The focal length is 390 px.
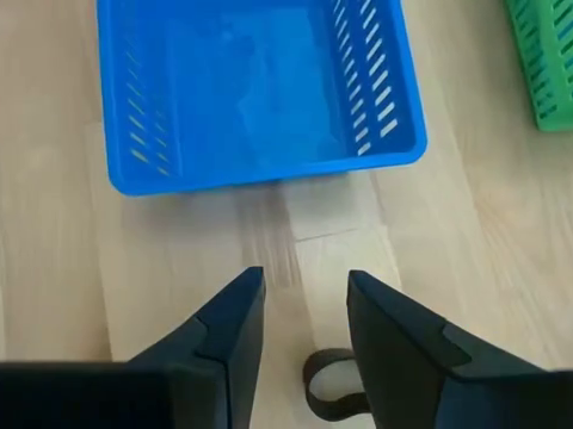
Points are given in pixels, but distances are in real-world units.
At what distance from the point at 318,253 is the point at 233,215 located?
4.5 centimetres

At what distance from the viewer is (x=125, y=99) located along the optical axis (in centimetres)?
14.6

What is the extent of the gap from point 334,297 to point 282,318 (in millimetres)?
27

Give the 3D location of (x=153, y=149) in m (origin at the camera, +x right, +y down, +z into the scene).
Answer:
(-0.058, -0.028, 0.166)

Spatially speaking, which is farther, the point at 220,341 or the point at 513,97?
the point at 513,97

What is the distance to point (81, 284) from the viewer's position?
0.585 ft

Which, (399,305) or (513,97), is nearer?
(399,305)

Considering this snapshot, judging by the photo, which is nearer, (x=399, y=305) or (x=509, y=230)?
(x=399, y=305)

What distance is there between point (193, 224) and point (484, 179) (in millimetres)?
148

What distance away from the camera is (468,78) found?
0.211m

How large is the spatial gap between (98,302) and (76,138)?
8.2 centimetres

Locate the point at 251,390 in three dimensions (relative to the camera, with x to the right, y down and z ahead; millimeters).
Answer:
(-7, 36, 79)

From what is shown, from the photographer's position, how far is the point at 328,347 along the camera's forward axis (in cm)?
18.1

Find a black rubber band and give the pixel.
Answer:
[330, 384]

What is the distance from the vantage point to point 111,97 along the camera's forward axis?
13.6 cm

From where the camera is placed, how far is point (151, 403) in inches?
1.39

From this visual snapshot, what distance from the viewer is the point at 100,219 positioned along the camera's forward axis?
0.184 m

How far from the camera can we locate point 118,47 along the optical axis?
0.481 feet
